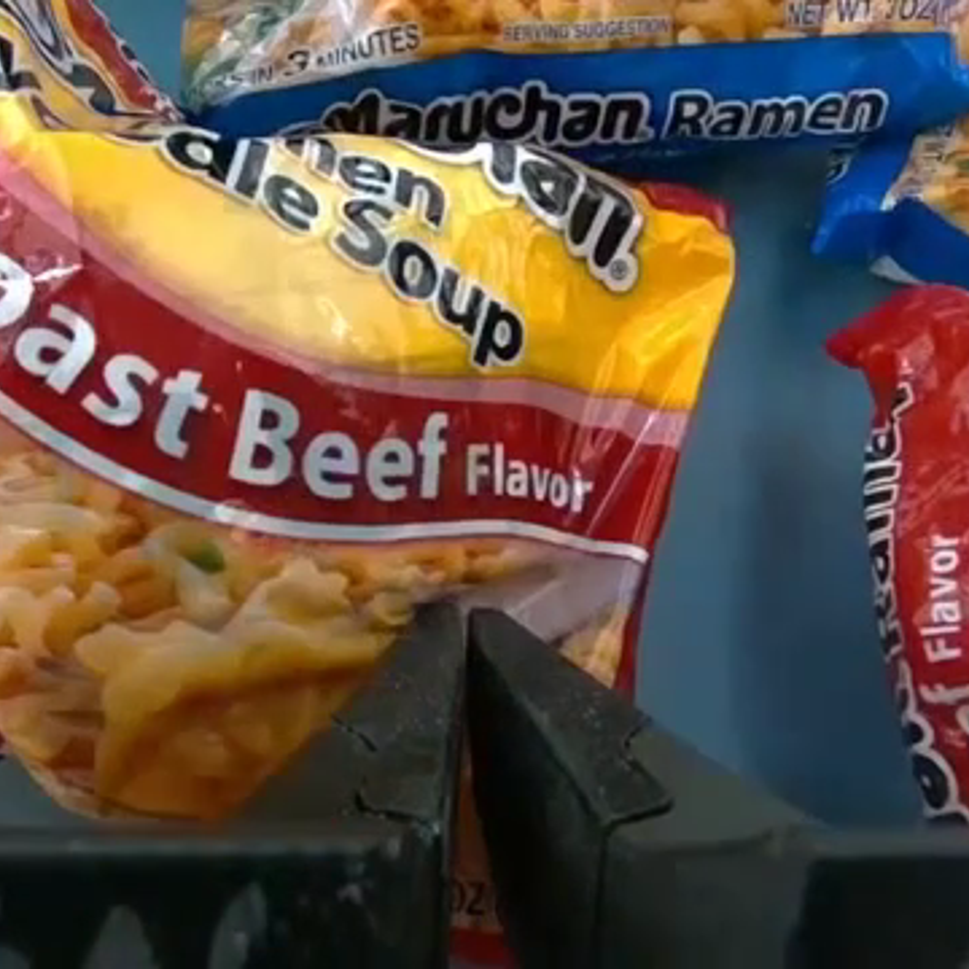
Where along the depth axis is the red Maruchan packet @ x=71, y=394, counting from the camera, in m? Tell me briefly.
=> About 0.088 m.
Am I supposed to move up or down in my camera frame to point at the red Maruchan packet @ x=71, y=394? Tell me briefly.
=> In the picture, up.
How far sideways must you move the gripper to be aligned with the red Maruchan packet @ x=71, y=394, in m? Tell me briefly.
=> Looks like 0.041 m to the left.
